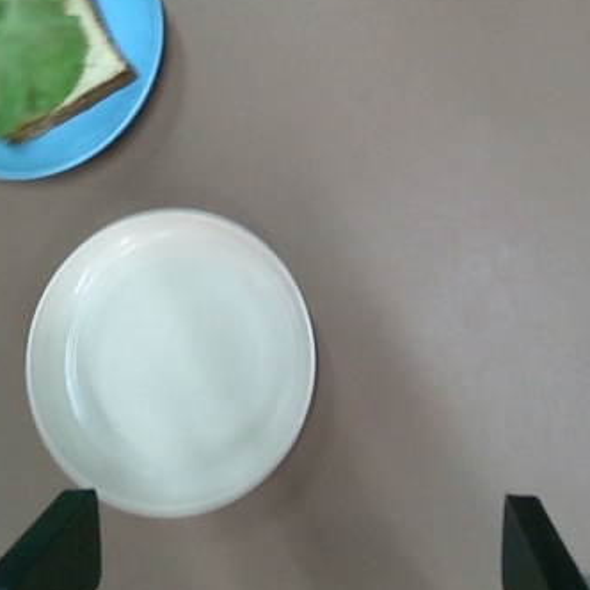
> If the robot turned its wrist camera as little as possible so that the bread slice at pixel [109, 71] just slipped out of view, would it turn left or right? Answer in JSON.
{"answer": "right"}
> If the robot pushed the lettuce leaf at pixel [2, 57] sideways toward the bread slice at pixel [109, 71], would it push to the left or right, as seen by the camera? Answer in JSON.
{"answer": "right"}
